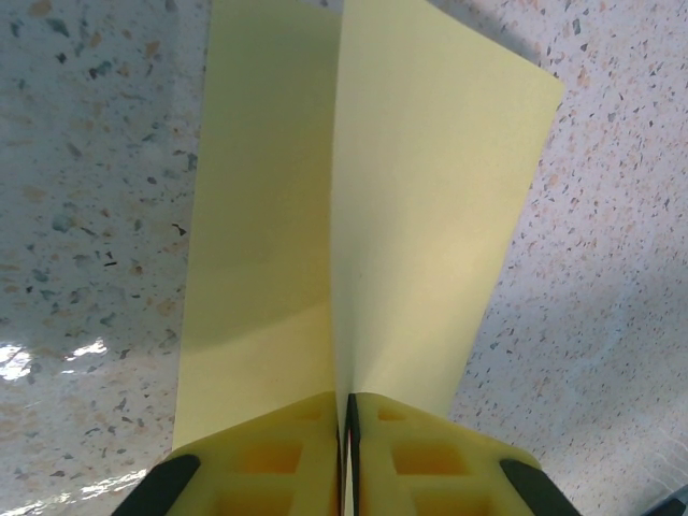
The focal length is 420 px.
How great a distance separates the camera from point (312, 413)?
0.256ft

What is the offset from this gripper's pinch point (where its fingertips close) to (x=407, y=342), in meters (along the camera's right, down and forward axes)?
(0.020, -0.006, 0.047)

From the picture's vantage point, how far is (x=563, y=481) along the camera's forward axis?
260 millimetres

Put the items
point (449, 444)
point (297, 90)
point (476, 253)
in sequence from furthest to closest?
point (476, 253) → point (297, 90) → point (449, 444)

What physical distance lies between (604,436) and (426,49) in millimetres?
275

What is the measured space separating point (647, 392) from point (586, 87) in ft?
0.763

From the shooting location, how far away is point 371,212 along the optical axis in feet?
0.375

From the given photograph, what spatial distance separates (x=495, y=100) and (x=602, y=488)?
315 mm

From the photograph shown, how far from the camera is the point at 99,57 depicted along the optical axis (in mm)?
75

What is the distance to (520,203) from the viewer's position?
143 mm

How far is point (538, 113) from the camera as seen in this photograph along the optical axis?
13.1 centimetres

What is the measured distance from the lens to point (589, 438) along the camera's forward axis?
254mm

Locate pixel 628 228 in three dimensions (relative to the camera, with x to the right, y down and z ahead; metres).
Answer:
(0.127, -0.013, 0.184)

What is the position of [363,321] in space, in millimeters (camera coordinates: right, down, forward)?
(6, 19, 126)

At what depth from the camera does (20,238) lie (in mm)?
79

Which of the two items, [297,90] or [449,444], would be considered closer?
[449,444]

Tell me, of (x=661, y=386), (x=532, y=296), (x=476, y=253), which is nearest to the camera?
(x=476, y=253)

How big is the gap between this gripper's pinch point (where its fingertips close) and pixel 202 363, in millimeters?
41

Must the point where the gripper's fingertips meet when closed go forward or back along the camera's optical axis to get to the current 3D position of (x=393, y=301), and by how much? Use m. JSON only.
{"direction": "forward", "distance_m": 0.037}

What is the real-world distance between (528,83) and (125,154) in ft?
0.366

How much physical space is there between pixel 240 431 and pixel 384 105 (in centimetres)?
8.0

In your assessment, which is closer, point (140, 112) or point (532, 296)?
point (140, 112)

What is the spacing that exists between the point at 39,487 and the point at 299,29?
0.398ft

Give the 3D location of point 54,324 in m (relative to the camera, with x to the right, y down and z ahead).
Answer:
(-0.061, 0.014, 0.087)

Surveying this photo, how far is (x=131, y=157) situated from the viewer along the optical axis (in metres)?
0.083

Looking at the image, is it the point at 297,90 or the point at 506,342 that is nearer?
the point at 297,90

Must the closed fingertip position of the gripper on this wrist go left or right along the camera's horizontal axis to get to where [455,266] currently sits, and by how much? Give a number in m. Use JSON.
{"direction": "right", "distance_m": 0.035}
